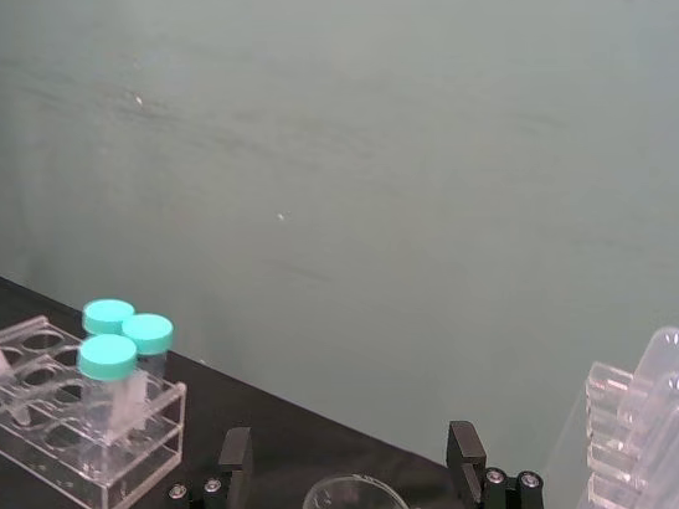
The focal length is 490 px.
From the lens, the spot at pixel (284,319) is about 35.8 inches away.
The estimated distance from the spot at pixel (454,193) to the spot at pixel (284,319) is 15.4 inches.
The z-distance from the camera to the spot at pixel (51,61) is 37.1 inches.
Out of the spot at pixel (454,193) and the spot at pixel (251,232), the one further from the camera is the spot at pixel (251,232).
